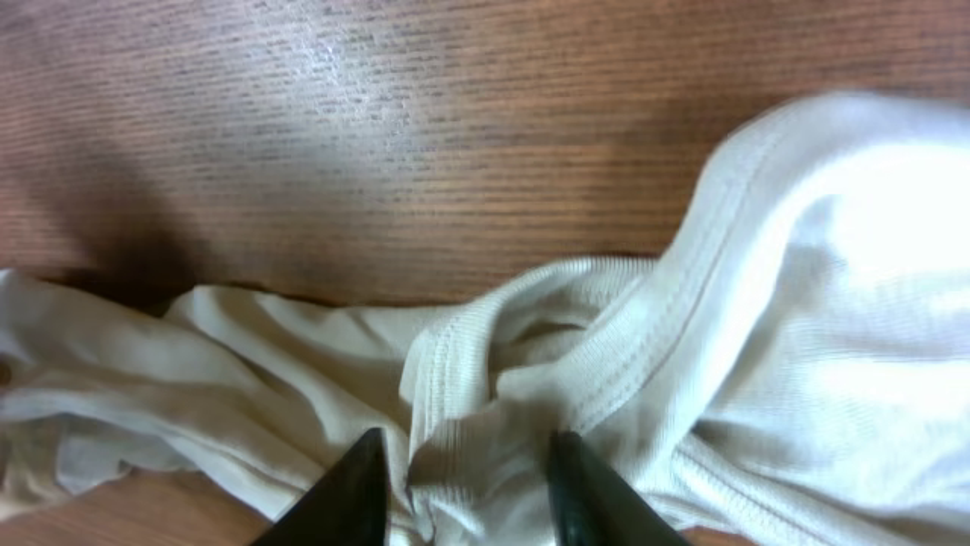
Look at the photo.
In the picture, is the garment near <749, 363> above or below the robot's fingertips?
above
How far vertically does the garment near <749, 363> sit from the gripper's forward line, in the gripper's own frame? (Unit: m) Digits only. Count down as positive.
-0.011
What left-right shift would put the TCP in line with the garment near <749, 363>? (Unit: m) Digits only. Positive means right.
0.056
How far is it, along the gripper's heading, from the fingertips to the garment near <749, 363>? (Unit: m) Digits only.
0.013
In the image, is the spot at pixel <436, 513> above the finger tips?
no
